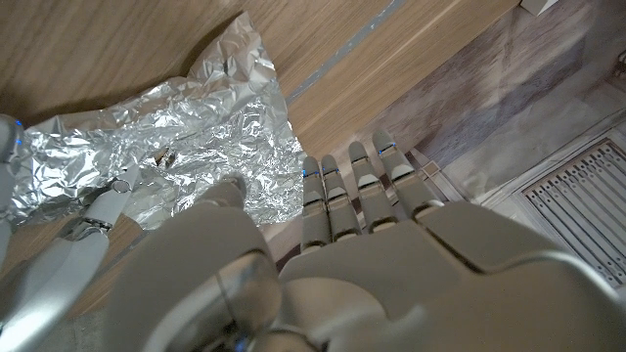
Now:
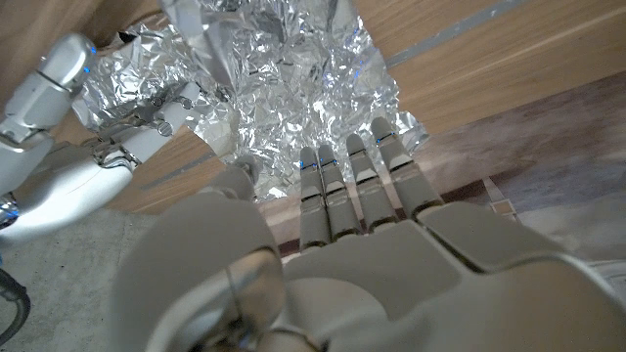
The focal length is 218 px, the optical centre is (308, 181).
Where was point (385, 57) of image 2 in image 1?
[301, 81]
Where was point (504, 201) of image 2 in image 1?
[430, 163]
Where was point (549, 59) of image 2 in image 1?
[423, 45]
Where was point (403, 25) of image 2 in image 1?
[307, 54]
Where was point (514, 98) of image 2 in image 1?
[411, 79]
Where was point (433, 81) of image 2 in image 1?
[347, 87]
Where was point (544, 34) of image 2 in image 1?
[413, 31]
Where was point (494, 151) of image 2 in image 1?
[411, 124]
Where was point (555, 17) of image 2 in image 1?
[415, 18]
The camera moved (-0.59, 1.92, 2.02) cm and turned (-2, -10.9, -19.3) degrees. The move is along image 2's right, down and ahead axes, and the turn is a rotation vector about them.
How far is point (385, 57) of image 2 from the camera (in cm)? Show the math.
Same point in image 1: (301, 81)
Lens distortion: small, but non-square pixels can throw off triangulation
Estimated depth ≈ 28.7 cm
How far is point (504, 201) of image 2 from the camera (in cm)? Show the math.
Same point in image 1: (430, 163)
Lens distortion: small
With the camera's turn undone = (430, 163) rotated by (2, 10.9, 19.3) degrees = (491, 207)
Disparity in x = 491 - 504 = -13 px
Pixels from centre = 491 - 308 = 183 px
Depth = (focal length * move right - pixels from centre * move ahead) / disparity = (218 * (-0.59) - 183 * 2.02) / (-13) = (-128.62 - 369.66) / (-13) = -498.28 / (-13) = 38.3 cm
